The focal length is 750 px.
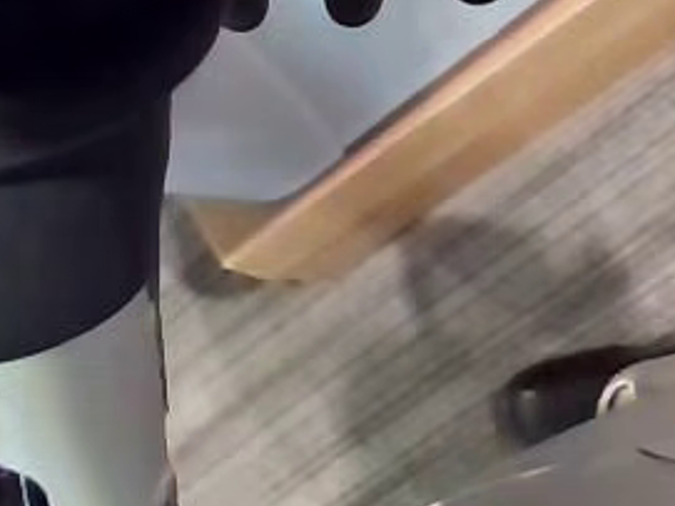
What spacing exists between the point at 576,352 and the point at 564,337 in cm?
1.4

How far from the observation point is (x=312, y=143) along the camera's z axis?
1.354 feet

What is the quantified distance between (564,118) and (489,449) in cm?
26.7

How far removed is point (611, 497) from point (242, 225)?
0.351 meters

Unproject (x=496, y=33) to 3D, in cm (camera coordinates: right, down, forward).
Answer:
(9.3, -13.0, 45.6)

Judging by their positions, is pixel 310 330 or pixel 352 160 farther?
pixel 310 330

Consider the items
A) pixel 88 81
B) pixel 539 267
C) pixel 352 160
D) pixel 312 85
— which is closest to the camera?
pixel 88 81

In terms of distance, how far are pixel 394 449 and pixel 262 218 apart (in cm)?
25.9

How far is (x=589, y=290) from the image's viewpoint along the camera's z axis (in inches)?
24.15

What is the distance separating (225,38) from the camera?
0.837 feet

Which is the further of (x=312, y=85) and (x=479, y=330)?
(x=479, y=330)

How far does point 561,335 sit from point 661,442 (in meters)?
0.401

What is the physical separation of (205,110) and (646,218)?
42.0cm

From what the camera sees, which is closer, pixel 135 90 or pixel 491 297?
pixel 135 90

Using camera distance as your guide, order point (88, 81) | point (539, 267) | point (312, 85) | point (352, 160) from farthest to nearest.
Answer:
point (539, 267)
point (352, 160)
point (312, 85)
point (88, 81)

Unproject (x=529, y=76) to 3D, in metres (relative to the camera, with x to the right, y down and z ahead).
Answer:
(0.121, -0.115, 0.502)

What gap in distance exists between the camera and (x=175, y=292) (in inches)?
28.29

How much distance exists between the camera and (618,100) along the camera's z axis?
61.8 centimetres

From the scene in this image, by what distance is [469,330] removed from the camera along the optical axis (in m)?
0.637

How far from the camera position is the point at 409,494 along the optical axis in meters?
0.641

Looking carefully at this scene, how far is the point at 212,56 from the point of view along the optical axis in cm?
25.9

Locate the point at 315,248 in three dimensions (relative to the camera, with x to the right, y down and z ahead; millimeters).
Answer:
(-18, -4, 567)

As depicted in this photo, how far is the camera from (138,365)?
0.262 feet
